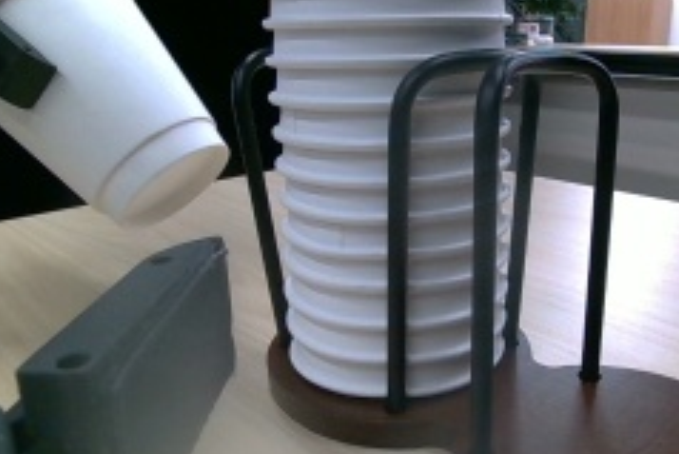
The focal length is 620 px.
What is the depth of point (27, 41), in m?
0.245
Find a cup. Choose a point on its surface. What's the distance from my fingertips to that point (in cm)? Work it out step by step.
Where the fingertips would meet: pixel (470, 266), depth ≈ 11.2 cm
Cup: pixel (118, 127), depth ≈ 25.2 cm
Ahead = object depth - fingertip depth = 25.2 - 11.2 = 14.0 cm
Right of the fingertips ≈ -13.2 cm
Down from the fingertips ≈ -4.9 cm
Distance = √(ahead² + right² + down²) = √(14.0² + (-13.2)² + (-4.9)²) = 19.9 cm
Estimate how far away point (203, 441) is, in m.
0.217
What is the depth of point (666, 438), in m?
0.197
